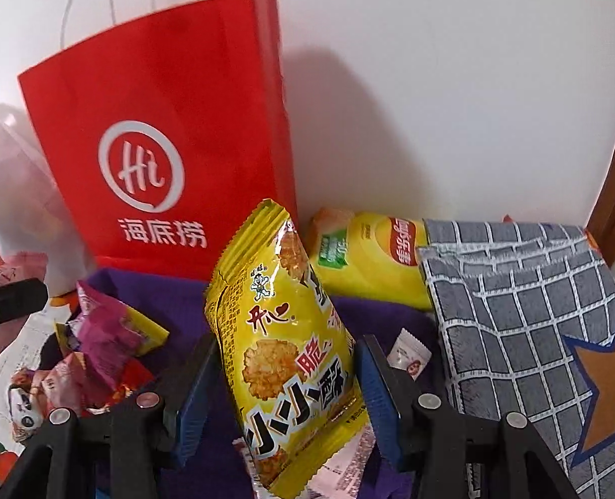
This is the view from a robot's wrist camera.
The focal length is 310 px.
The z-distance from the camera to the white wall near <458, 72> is 254 millimeters.
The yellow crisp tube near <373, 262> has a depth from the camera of 290 millimeters.
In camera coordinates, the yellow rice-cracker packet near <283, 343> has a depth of 89 millimeters.
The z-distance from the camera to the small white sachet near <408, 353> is 203 millimeters.
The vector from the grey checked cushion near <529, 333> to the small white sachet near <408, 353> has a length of 144 millimeters.
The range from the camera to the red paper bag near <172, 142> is 196 millimeters.
